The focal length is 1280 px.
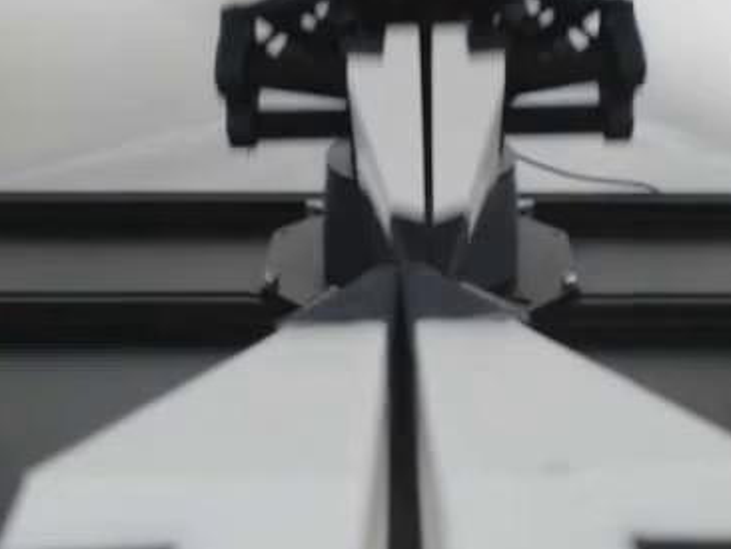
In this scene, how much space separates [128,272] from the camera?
34.51 inches

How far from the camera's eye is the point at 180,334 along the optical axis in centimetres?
79.2

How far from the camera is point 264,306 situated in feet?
2.588

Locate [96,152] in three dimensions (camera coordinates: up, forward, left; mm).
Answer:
(95, 1001, 209)

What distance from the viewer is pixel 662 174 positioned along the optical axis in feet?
3.241

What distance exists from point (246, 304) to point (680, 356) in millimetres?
265

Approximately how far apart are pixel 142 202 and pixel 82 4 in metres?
0.154

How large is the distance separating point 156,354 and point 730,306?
0.351 metres

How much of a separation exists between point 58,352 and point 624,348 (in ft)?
1.117

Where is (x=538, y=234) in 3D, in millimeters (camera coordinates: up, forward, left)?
(27, 850, -116)

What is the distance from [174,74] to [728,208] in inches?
16.74

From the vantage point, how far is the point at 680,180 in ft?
3.240

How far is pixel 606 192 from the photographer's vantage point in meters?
0.992

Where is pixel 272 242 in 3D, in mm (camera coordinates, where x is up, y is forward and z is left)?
(21, 844, 61)

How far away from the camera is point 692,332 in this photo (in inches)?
30.87

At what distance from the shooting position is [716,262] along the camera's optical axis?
34.08 inches

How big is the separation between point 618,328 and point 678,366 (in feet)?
0.176

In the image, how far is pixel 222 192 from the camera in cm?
94.5
